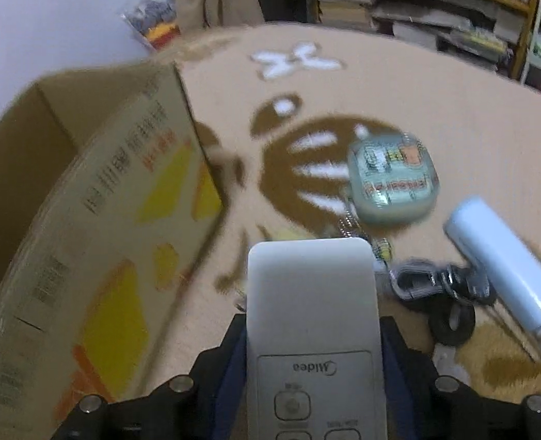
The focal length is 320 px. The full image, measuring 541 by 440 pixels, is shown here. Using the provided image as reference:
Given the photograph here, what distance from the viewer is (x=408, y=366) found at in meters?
0.077

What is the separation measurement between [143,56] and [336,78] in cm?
111.0

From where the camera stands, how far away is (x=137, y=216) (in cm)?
13.4

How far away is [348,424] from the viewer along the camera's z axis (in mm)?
85

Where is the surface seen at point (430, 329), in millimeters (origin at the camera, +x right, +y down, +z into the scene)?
(82, 56, 142)

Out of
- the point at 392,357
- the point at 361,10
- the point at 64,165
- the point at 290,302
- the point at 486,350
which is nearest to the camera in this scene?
the point at 392,357

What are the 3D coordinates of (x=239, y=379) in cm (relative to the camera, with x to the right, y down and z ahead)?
(-1.1, 5.0, 9.1)

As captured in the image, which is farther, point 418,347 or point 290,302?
point 418,347

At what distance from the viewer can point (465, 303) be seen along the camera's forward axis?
0.467ft

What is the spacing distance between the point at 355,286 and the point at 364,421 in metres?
0.047

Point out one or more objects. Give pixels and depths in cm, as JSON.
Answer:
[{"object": "grey Midea remote", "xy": [315, 354], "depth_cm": 9.8}, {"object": "green cartoon case", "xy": [392, 181], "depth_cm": 17.3}, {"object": "light blue cylinder", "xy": [516, 281], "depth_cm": 12.6}, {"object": "box", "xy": [72, 271], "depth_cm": 10.1}]

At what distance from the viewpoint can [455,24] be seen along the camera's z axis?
0.705 metres

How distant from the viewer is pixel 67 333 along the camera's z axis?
0.100 m

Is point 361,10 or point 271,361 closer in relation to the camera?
point 271,361

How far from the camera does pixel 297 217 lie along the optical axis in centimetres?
19.9

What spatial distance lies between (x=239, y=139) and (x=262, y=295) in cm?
16.5

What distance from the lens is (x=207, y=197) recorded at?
0.194 m

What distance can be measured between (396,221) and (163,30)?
1139 mm
